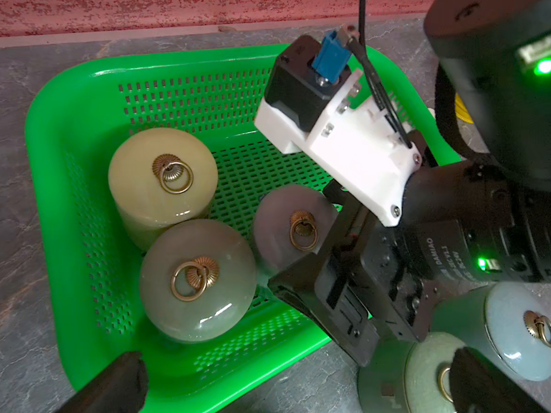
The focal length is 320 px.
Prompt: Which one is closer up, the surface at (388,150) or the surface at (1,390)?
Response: The surface at (388,150).

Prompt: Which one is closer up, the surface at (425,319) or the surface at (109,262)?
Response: The surface at (425,319).

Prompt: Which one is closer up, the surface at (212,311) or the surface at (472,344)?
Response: The surface at (212,311).

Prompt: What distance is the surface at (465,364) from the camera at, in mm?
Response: About 87 millimetres.

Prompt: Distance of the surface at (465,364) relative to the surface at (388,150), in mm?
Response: About 102 millimetres.

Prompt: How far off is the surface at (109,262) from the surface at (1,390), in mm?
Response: About 110 millimetres.

